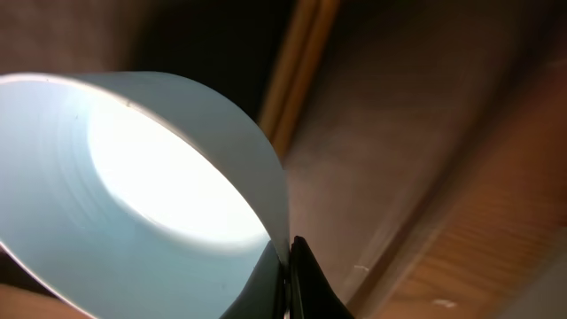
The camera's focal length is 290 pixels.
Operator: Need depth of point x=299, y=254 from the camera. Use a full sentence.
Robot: The camera sees point x=299, y=254 at a depth of 8.1 centimetres.
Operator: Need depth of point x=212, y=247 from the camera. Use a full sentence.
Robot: The camera sees point x=212, y=247 at a depth of 15.1 centimetres.
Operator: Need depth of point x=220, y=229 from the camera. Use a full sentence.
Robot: The camera sees point x=220, y=229 at a depth of 14.6 centimetres.
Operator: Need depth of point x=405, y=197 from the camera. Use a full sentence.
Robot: The camera sees point x=405, y=197 at a depth of 17.7 centimetres.
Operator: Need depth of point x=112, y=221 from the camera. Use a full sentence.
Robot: The camera sees point x=112, y=221 at a depth of 14.1 centimetres.
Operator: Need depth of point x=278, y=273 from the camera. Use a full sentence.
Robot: The camera sees point x=278, y=273 at a depth of 7.1 centimetres.
